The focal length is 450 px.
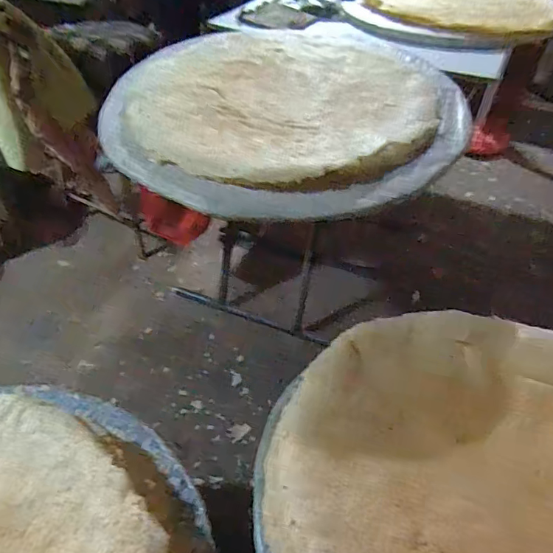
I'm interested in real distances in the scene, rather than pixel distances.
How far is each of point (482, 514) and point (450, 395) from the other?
18.2 centimetres

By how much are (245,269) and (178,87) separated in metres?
0.669

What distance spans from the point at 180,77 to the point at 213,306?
2.277 ft

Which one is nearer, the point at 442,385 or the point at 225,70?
the point at 442,385

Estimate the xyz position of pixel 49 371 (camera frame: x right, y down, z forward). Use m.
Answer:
(-0.634, 0.264, 1.260)

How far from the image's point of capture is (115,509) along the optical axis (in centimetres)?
54.8

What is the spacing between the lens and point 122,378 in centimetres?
126.5

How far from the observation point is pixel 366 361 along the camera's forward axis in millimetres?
720

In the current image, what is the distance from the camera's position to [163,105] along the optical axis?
89.3 centimetres

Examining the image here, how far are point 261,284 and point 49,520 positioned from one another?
96.0 centimetres

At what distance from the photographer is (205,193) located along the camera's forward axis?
752 millimetres

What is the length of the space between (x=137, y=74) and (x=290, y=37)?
1.304 feet

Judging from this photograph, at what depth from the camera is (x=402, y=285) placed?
1514 millimetres

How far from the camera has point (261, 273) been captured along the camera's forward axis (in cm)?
145.2

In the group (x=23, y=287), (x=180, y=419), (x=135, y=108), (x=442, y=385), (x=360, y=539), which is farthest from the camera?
(x=23, y=287)

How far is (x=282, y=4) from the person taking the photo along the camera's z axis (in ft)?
4.718

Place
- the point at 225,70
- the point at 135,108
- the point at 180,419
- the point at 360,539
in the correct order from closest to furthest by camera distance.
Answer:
1. the point at 360,539
2. the point at 135,108
3. the point at 225,70
4. the point at 180,419

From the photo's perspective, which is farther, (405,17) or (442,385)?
(405,17)

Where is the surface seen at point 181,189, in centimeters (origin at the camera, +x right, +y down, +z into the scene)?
(-15.9, -14.7, 75.9)

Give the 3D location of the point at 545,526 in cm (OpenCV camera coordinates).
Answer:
(32.7, 30.5, 55.1)

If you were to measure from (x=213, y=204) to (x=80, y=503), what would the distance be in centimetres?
46.6

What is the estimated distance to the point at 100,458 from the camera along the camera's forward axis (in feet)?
1.971

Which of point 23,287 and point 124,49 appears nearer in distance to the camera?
point 124,49
